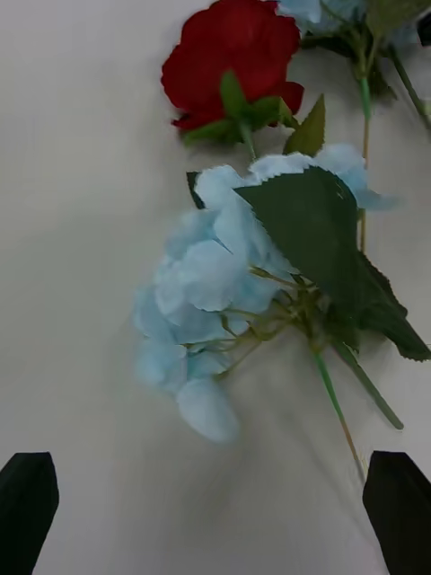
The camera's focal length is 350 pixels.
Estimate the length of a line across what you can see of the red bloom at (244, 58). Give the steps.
Actual size ~ 8.9 cm
Edges: (162, 71), (296, 50)
Size in the image = sqrt((296 - 162)**2 + (71 - 50)**2) = 136 px
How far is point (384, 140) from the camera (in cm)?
31.7
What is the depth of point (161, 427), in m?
0.205
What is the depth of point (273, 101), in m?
0.211
